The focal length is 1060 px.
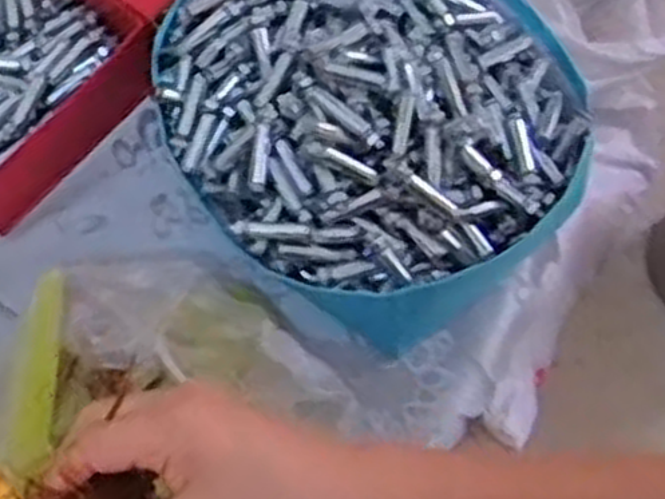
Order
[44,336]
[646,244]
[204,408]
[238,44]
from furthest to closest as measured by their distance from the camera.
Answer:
[646,244] > [238,44] > [44,336] > [204,408]

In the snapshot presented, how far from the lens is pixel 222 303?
677mm

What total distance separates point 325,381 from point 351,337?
0.083 m

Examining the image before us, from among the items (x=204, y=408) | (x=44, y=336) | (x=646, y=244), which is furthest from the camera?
(x=646, y=244)

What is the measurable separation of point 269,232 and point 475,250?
0.141m

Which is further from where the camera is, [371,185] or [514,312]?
[514,312]

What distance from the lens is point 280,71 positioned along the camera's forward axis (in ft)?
2.319

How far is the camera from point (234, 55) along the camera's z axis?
718mm

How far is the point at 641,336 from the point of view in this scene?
5.262 feet

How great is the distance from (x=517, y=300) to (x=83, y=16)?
0.392m

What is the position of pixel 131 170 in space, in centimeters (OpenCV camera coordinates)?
(-15.0, -5.9, 78.3)

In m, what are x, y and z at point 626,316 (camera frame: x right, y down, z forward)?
(0.437, 0.099, 1.606)

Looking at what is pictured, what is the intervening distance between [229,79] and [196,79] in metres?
0.024

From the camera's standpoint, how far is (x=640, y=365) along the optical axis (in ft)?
5.236

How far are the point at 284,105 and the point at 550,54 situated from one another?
0.650 feet

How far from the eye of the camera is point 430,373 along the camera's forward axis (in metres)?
0.749

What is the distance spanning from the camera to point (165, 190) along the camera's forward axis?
0.795 metres

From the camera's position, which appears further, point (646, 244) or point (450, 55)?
point (646, 244)

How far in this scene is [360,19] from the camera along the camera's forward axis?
2.312 feet

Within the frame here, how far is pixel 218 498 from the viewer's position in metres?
0.412

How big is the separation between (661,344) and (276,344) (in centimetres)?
108.7

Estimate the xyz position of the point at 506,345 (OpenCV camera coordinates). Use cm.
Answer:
(12.4, 6.9, 77.0)
